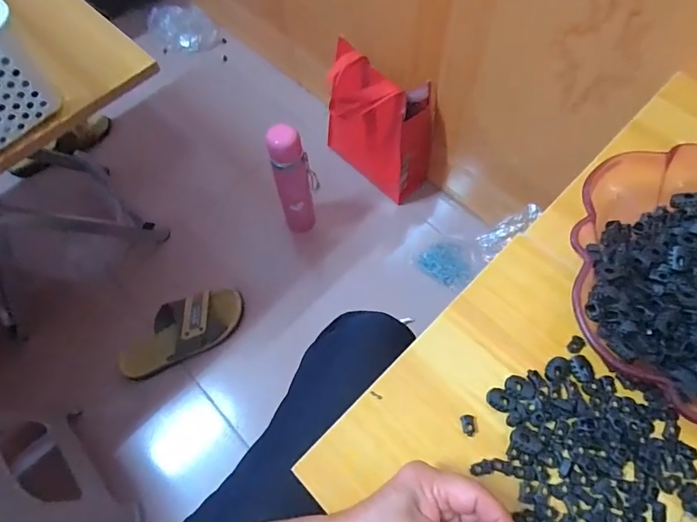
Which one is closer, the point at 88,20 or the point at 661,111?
the point at 661,111

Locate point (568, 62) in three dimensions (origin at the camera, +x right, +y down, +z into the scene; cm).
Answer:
(28.9, -26.2, 56.5)

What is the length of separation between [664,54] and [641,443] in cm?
43.3

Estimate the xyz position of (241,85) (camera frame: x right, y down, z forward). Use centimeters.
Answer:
(-32.5, -53.2, 130.0)

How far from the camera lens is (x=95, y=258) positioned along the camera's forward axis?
90.5 centimetres

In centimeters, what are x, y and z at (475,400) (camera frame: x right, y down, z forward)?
(10.3, 11.3, 34.9)

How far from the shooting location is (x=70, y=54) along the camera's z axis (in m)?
0.530

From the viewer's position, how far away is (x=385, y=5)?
767mm

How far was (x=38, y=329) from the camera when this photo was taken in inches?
34.09

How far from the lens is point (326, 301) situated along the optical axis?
3.051 ft

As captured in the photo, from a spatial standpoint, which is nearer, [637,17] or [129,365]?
[637,17]

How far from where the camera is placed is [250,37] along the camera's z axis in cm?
118.7

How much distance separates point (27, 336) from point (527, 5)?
1.050 meters

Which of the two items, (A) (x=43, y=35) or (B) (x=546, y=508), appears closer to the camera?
(B) (x=546, y=508)

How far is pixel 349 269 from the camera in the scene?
38.13 inches

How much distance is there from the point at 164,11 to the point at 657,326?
137.4 cm

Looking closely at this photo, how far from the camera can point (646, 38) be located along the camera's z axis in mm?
494

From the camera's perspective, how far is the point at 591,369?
0.357 meters

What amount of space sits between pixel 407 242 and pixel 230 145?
0.707 m

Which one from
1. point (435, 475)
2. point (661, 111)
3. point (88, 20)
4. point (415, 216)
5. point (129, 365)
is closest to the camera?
point (435, 475)

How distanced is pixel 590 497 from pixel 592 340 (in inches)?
4.49

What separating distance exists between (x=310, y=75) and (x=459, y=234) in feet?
1.768

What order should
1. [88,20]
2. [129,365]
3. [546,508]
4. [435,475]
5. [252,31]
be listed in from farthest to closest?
[252,31] > [129,365] > [88,20] > [546,508] > [435,475]
